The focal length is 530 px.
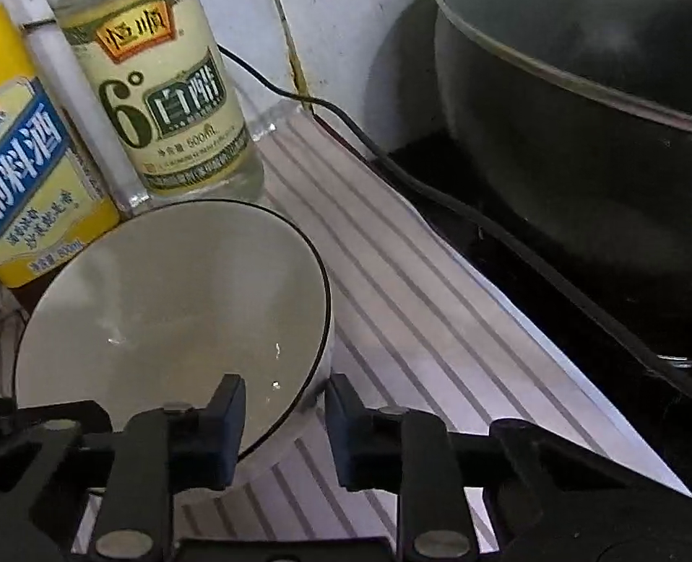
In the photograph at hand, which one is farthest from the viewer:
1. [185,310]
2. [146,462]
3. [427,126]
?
[427,126]

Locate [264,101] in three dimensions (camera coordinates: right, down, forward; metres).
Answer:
(-0.050, -0.114, 0.325)

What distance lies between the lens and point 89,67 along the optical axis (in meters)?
0.208

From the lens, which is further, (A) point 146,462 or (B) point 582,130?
(B) point 582,130

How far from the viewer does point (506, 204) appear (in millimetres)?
227

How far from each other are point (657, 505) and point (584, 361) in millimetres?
163

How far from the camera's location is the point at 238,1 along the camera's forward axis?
27.6 cm

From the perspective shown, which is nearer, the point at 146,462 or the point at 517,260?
the point at 146,462

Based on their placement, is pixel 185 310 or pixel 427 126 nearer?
pixel 185 310

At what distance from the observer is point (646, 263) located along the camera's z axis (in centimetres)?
18.2

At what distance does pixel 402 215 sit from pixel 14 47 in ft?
0.655

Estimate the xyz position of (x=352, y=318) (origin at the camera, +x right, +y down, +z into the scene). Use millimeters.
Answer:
(3, 16, 234)

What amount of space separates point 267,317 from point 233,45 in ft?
0.633

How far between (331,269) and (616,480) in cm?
19.2

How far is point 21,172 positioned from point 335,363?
165 millimetres

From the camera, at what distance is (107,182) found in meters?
0.266

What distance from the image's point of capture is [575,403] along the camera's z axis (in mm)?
187

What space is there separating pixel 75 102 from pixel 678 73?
268mm

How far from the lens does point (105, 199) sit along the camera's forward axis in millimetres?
247

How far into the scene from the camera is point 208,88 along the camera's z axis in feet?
0.766

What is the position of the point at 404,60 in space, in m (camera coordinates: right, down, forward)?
(0.044, -0.154, 0.354)

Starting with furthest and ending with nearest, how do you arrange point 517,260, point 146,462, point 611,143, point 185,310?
point 517,260, point 185,310, point 611,143, point 146,462

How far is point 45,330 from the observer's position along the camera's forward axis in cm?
17.0
